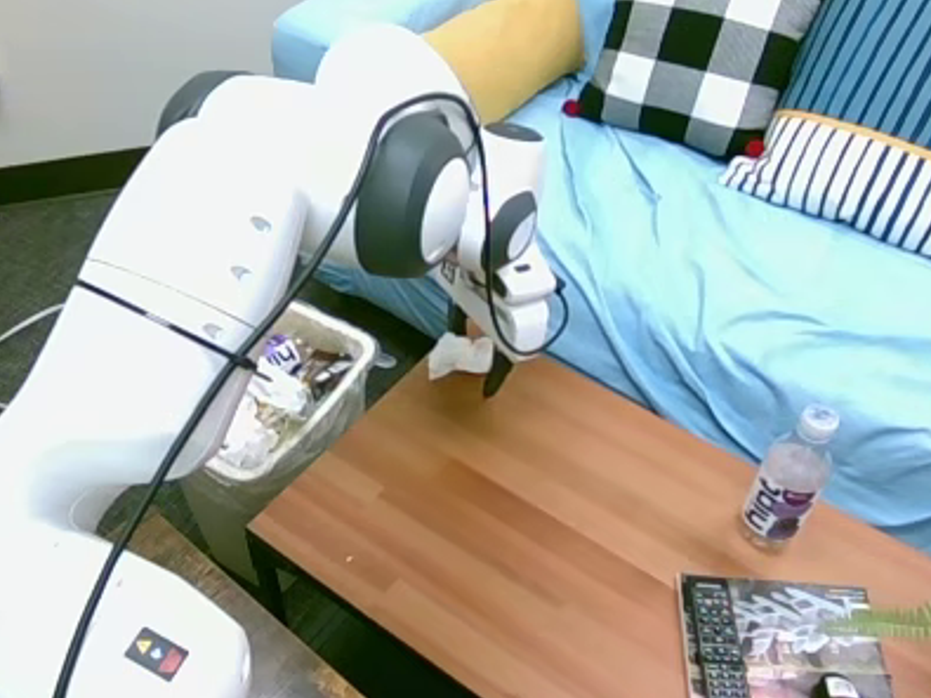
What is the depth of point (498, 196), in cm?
94.3
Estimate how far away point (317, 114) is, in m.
0.573
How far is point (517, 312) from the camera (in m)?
1.046
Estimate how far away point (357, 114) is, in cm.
57.3
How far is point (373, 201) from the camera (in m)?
0.553
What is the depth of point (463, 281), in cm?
115.2
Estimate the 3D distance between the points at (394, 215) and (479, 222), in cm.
39.9
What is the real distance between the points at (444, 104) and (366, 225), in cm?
14.6
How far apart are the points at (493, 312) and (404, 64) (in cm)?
50.2
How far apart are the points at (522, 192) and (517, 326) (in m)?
0.161
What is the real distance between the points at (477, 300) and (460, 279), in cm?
4.2
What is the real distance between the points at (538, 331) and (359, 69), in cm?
49.8
